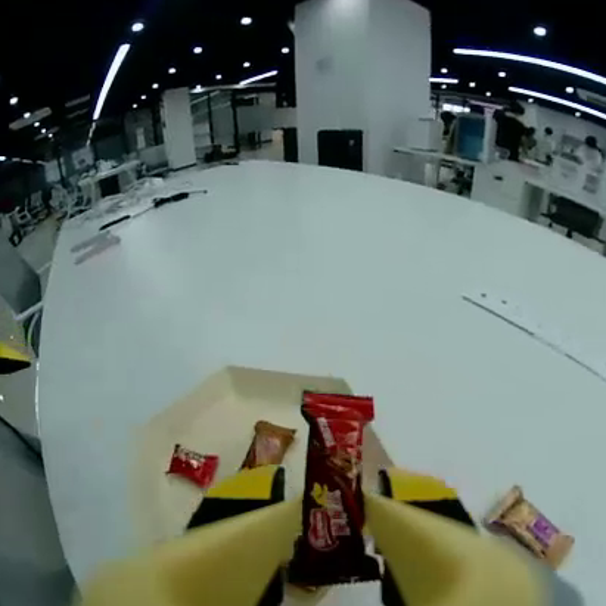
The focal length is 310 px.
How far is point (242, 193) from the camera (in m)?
0.928
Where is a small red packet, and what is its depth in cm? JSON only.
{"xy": [192, 465], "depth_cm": 21.6}
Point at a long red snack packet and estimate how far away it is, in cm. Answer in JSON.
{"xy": [336, 429], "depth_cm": 13.2}
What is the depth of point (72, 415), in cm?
25.7
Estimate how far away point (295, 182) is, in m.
1.028
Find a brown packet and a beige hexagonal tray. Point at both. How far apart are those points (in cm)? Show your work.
Brown packet: at (266, 444), depth ≈ 23.1 cm
Beige hexagonal tray: at (196, 407), depth ≈ 25.7 cm
Offset across the image ≈ 7.4 cm
Depth offset = 25.7 − 23.1 = 2.6 cm
Straight-line distance = √(offset across the image² + depth offset²) = √(7.4² + 2.6²) = 7.8 cm
